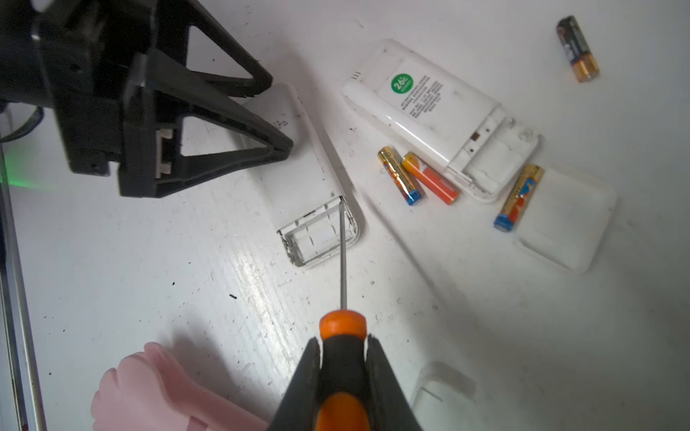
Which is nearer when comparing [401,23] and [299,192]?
[299,192]

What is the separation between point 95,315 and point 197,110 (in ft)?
0.659

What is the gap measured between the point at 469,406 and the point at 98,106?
227 millimetres

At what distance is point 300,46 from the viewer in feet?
0.694

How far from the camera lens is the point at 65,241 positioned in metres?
0.217

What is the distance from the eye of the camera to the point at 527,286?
145 millimetres

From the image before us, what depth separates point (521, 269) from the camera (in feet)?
0.481

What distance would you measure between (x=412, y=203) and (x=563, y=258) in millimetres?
90

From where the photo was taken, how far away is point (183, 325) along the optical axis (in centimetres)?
18.0

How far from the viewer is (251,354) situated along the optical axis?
6.55 inches

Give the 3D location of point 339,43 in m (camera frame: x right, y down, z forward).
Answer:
(-0.003, -0.133, 0.204)

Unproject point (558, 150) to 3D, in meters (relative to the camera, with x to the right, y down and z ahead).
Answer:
(0.139, -0.037, 0.157)

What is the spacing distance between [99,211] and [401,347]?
0.904 feet

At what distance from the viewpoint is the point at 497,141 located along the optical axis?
151mm

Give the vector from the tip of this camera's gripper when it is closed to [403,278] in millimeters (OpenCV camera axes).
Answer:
(40, -10, 64)

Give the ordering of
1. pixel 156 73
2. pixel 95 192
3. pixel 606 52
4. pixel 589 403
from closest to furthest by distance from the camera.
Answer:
pixel 156 73
pixel 589 403
pixel 606 52
pixel 95 192

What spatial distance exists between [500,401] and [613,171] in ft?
0.477

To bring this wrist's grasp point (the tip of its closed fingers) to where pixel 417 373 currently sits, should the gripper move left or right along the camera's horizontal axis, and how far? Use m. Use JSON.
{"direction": "right", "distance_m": 0.046}

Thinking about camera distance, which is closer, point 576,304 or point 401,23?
point 576,304

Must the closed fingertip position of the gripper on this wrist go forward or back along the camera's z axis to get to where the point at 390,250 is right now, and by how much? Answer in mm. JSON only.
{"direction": "forward", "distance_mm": 69}

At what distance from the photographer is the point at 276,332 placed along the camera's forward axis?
166 mm

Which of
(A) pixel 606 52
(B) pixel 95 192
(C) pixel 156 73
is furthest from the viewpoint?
(B) pixel 95 192

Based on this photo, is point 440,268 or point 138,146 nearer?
point 138,146

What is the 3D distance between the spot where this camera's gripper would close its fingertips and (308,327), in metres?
0.076

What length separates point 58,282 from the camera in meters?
0.209

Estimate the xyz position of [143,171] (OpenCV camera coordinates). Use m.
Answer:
(-0.096, -0.018, 0.116)

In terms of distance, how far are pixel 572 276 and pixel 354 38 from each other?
0.221 m
